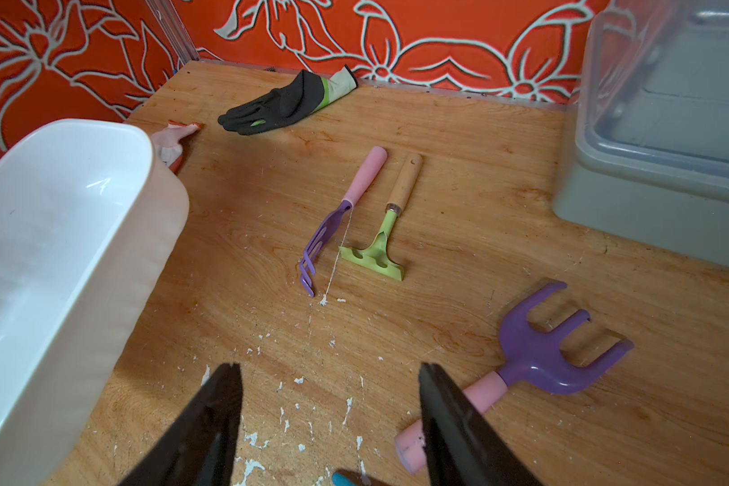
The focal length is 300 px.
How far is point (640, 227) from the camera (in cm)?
29.0
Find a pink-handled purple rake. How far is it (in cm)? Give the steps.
Pixel: (376, 158)
Edges: (302, 284), (375, 146)
Apparent size = √((375 − 302)² + (284 − 146)²) = 156 px
Actual size ≈ 20.4 cm
Depth = focal length × actual size ÷ apparent size = 300 × 20.4 ÷ 156 = 39.2 cm
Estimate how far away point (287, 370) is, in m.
0.303
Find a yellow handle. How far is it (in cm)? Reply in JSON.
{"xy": [405, 180], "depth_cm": 38.6}
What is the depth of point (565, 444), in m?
0.239
